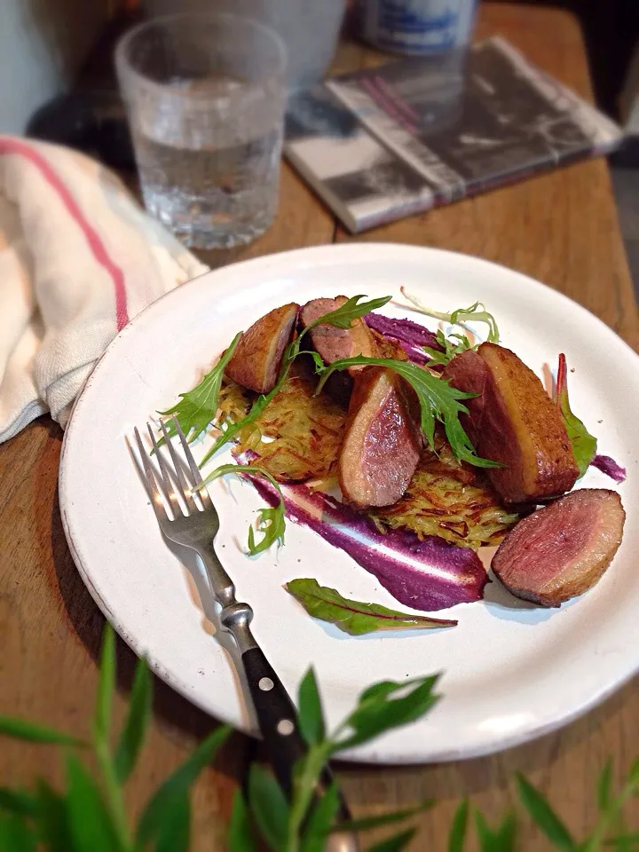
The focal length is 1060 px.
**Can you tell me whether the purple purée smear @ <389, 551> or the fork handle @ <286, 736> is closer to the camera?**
the fork handle

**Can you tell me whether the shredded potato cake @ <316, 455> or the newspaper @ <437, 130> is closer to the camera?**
the shredded potato cake

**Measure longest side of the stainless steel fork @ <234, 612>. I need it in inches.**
~6.8 inches

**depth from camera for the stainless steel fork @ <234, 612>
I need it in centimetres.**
~37.9 centimetres

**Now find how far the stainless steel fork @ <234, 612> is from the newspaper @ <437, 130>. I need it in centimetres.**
~40.9 centimetres

